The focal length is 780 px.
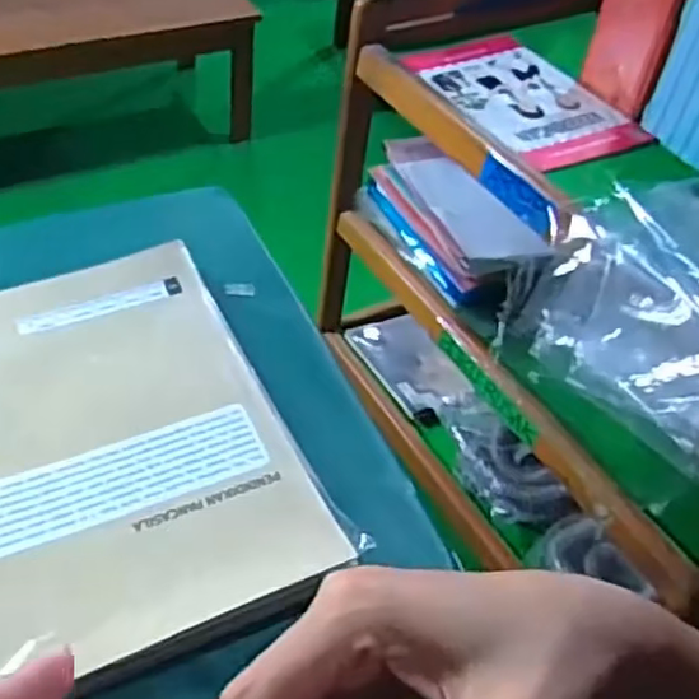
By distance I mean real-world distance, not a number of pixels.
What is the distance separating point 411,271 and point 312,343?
564 millimetres

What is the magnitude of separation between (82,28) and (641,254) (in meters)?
1.339

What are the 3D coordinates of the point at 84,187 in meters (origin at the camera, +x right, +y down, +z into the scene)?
(-0.562, -0.343, 1.611)

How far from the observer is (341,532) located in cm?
45.2

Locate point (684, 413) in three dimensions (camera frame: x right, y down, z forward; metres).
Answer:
(0.292, 0.055, 0.721)

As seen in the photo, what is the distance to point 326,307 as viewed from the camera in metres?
1.355

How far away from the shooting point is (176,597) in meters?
0.419

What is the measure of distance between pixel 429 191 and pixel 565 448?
1.240ft

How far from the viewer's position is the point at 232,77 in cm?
179.9

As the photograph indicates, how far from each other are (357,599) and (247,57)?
5.659 ft

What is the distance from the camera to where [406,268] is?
3.726ft

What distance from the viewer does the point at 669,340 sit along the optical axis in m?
0.726

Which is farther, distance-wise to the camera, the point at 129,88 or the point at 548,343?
the point at 129,88

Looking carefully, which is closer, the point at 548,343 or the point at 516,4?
the point at 548,343

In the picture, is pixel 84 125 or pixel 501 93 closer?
pixel 501 93

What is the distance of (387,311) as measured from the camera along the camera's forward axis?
1300 mm

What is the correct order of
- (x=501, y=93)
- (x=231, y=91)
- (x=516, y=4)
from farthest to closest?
(x=231, y=91) → (x=516, y=4) → (x=501, y=93)

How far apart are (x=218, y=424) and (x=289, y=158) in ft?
4.747

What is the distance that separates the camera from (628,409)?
2.446ft

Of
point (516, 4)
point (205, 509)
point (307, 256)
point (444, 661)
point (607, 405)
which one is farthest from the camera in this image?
point (307, 256)

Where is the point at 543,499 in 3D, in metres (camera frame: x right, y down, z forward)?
(0.272, 0.213, 1.152)

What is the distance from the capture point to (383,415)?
1286mm

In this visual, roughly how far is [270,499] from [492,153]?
21.55 inches
